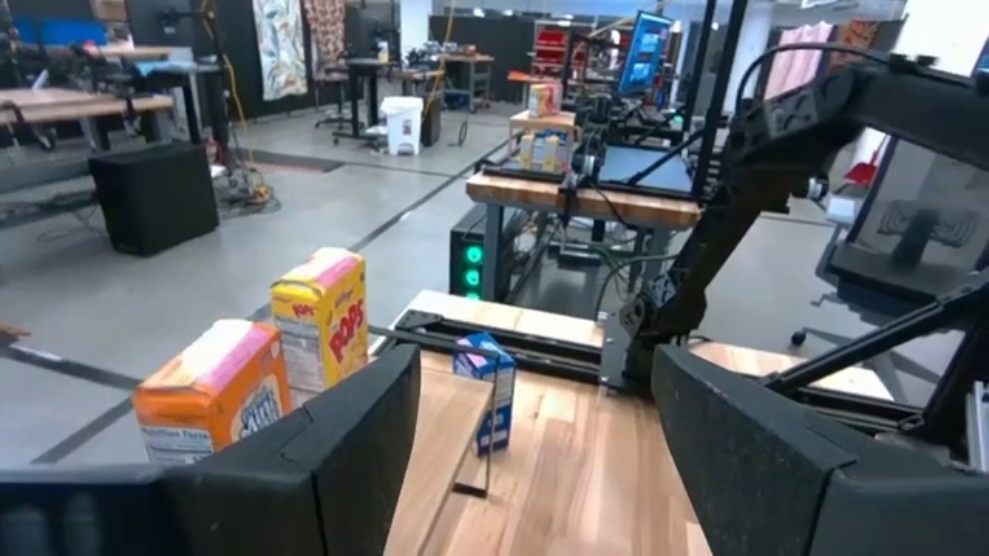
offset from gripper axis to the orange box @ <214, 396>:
15.0 cm to the left; 8.1 cm down
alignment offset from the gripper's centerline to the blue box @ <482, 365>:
2.7 cm to the left; 20.9 cm down
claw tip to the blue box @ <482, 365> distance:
43.0 cm
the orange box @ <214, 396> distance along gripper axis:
11.4 cm
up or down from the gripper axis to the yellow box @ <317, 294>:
down
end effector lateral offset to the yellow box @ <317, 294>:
13.7 cm to the left
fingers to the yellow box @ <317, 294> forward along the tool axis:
22.8 cm
